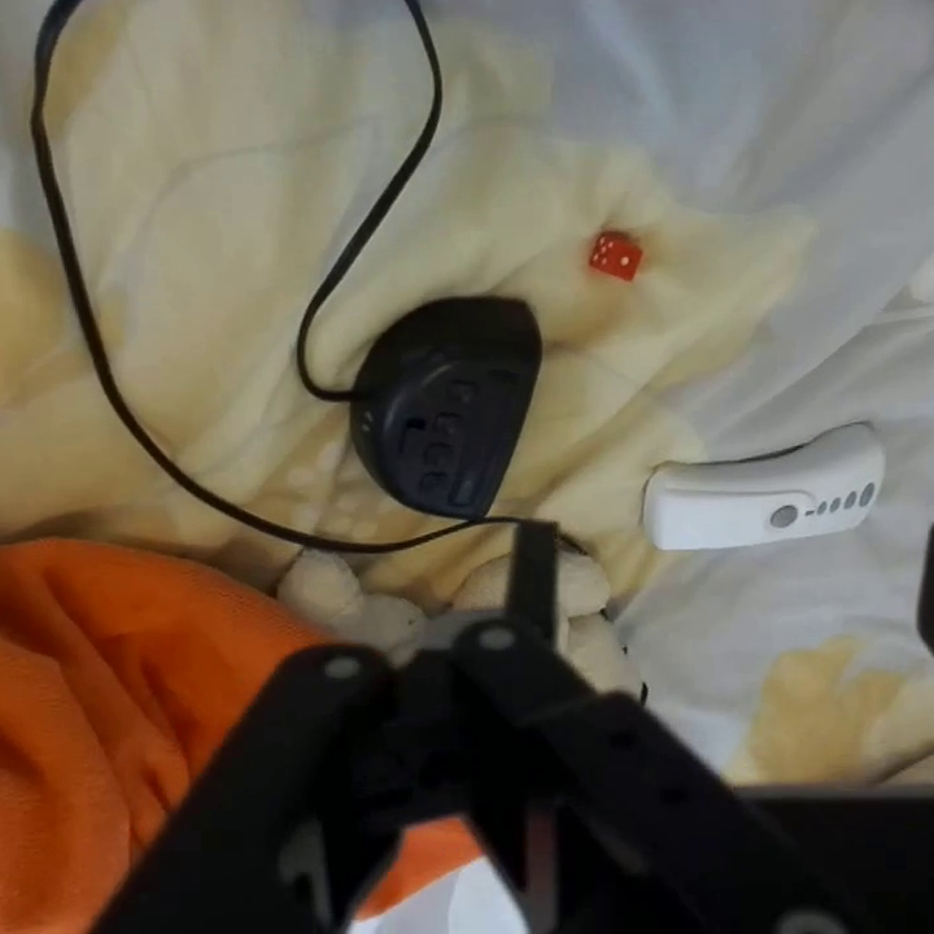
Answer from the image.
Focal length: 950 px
Q1. Seen by the camera, which item is not farther left, the white remote or the red die located at column 618, row 254?
A) the red die
B) the white remote
A1. B

Q2. Cropping in from just one edge, from which edge, bottom or top, would the white remote survive longer than the red die located at column 618, row 254?
A) bottom
B) top
A2. B

Q3. If the photo were rotated a quarter turn clockwise, would the white remote end up nearer the top or bottom?
A) top
B) bottom
A3. B

